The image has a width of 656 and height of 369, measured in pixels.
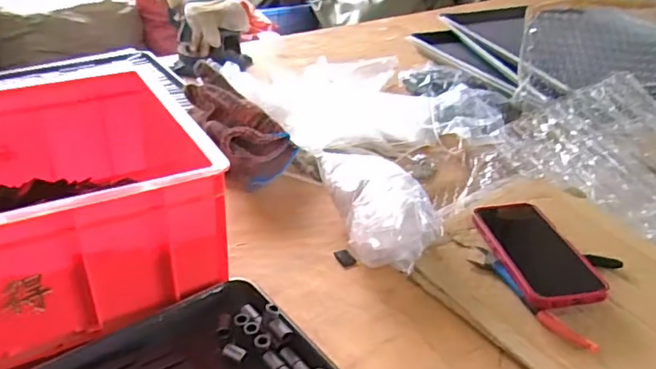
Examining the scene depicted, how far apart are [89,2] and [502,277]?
210.9 cm

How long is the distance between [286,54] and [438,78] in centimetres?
37.5

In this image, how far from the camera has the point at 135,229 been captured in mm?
470

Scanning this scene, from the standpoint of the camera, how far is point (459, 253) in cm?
61.4

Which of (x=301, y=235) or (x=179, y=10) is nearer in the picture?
(x=301, y=235)

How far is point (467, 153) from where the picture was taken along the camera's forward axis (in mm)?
832

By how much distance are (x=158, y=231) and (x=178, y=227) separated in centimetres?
1.8

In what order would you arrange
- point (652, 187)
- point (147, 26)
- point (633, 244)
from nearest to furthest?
point (633, 244), point (652, 187), point (147, 26)

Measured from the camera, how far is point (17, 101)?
0.638 metres

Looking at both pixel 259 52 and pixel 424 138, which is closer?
pixel 424 138

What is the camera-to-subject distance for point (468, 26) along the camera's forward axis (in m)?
1.306

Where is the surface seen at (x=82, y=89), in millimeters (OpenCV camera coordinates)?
(-295, -114, 665)

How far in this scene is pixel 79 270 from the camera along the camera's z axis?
465 mm

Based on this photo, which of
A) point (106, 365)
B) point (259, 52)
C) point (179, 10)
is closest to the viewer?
point (106, 365)

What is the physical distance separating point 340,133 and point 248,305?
0.384 metres

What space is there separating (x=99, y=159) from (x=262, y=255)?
273 millimetres

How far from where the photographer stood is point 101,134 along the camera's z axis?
0.704m

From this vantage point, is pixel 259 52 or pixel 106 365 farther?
pixel 259 52

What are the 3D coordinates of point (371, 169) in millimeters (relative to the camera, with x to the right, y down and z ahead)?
(50, -18, 645)

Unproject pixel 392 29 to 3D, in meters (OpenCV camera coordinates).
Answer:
(0.173, -0.415, 1.483)

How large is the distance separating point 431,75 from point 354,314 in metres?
0.623

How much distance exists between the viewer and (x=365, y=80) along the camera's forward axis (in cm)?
107.6

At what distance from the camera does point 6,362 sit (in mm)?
463
